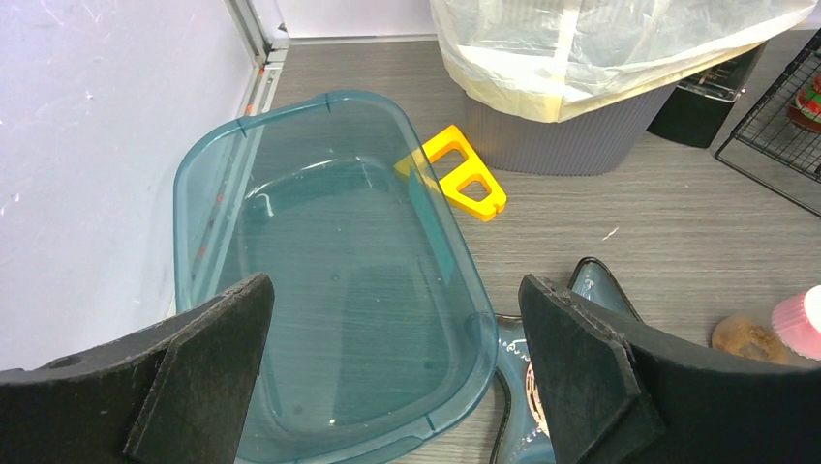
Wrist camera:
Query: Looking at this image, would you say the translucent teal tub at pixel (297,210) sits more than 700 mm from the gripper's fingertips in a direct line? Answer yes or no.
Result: no
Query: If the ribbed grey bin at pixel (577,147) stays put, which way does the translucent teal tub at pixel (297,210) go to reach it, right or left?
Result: right
